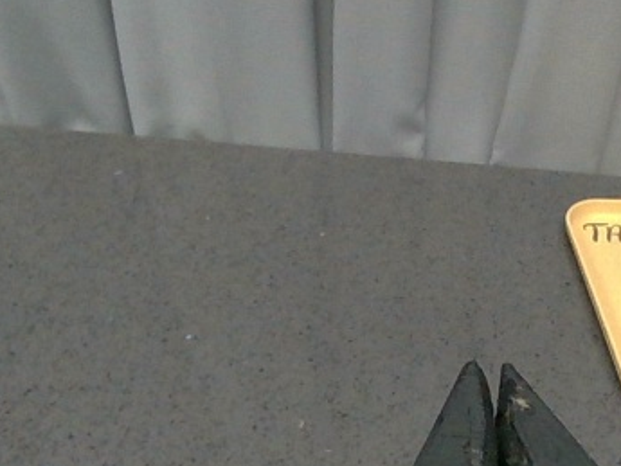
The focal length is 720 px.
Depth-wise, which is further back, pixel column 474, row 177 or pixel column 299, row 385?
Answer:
pixel column 474, row 177
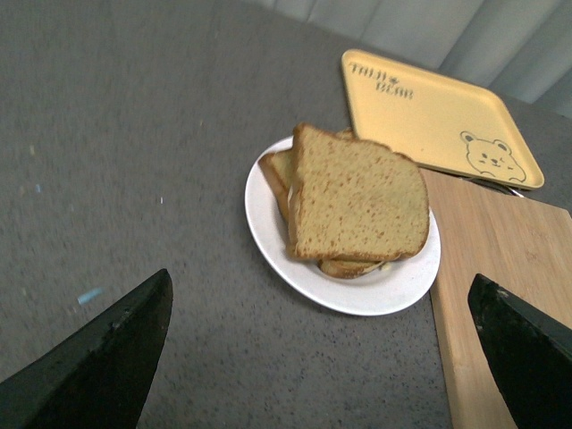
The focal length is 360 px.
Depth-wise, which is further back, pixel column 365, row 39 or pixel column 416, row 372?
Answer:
pixel column 365, row 39
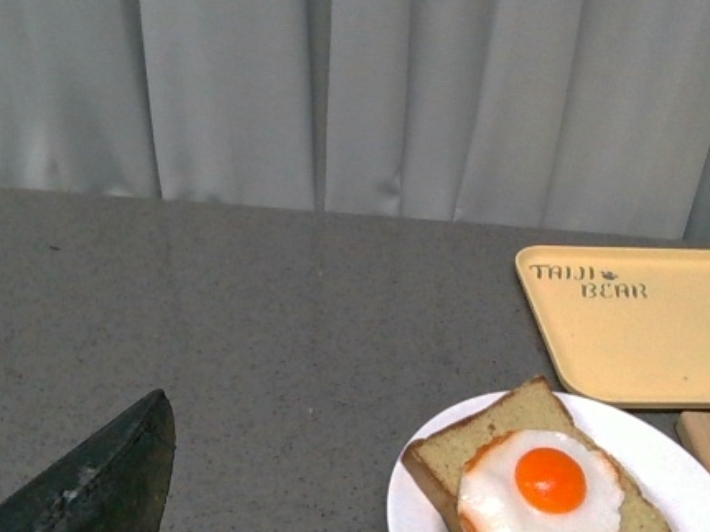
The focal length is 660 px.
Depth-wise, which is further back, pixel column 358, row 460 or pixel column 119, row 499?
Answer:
pixel column 358, row 460
